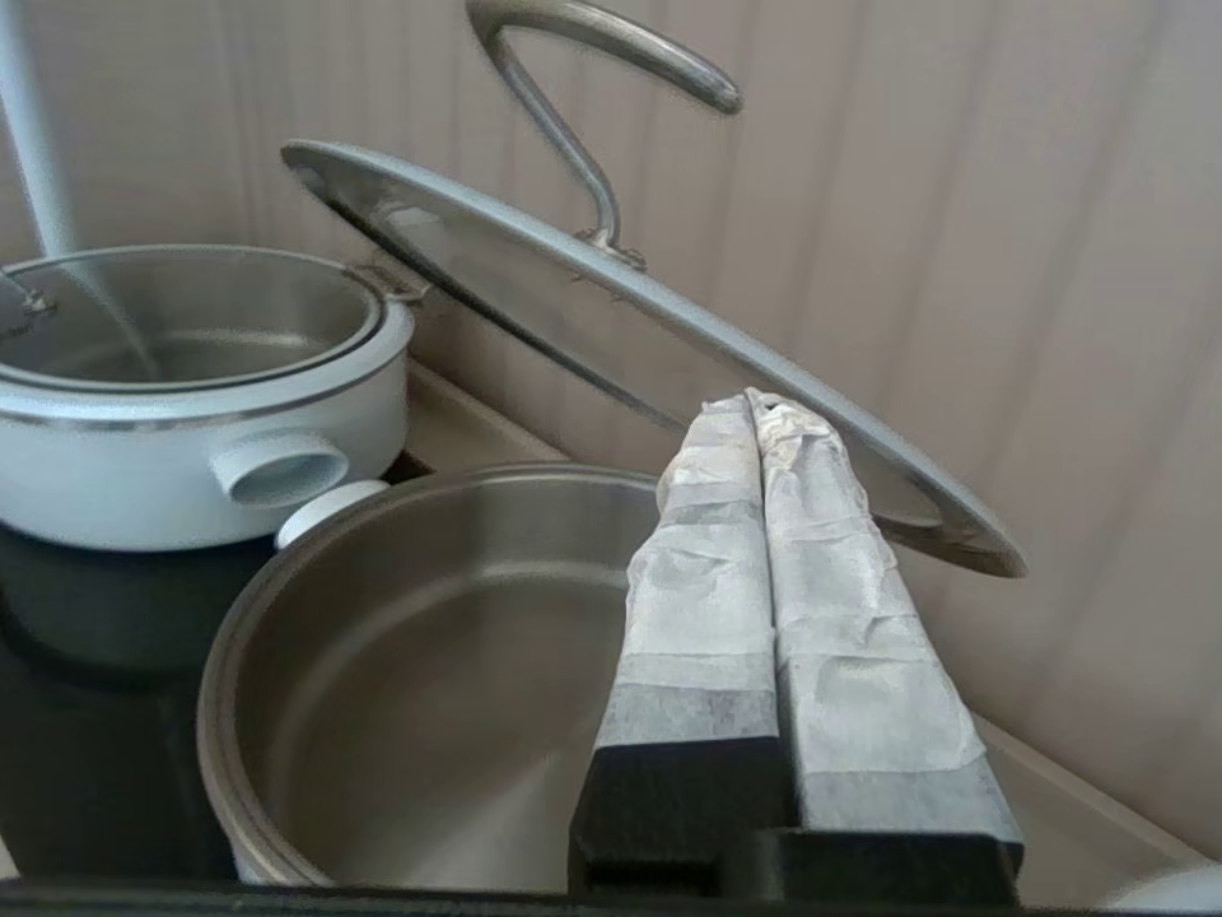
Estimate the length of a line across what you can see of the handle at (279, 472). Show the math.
Actual size ≈ 4.9 cm
Endpoints: (277, 434), (282, 506)
Size in the image = √((282 - 277)² + (506 - 434)²) = 72 px
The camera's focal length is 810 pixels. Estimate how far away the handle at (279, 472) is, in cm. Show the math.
Depth = focal length × actual size / size in the image = 810 × 4.9 / 72 = 55.1 cm
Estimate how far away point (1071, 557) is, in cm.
44.5
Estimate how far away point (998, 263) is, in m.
0.419
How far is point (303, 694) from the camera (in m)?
0.408
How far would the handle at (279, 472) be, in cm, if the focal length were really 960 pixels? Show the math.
Depth = focal length × actual size / size in the image = 960 × 4.9 / 72 = 65.3 cm
